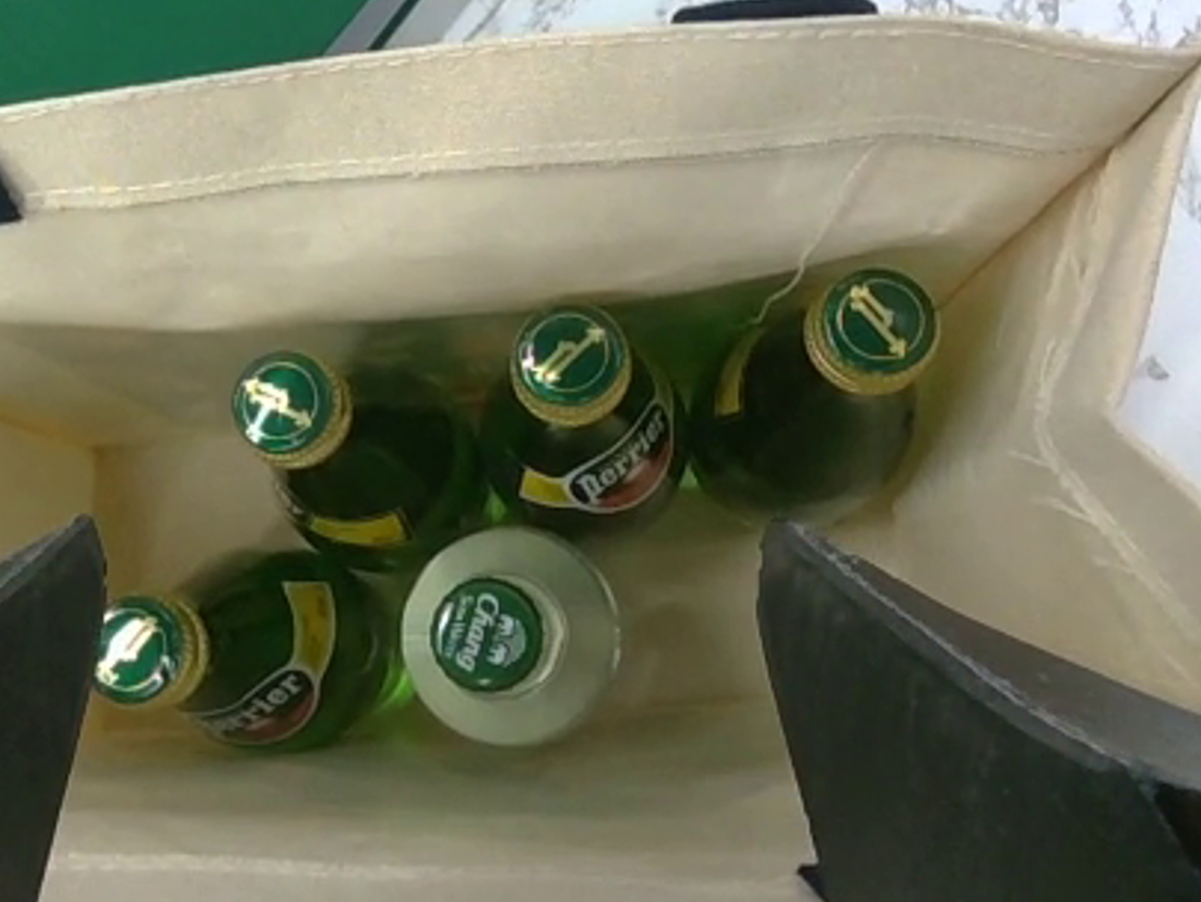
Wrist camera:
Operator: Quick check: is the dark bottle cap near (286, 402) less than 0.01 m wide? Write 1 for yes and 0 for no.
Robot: 0
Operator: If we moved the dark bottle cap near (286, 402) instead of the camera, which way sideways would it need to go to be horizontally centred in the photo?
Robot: Right
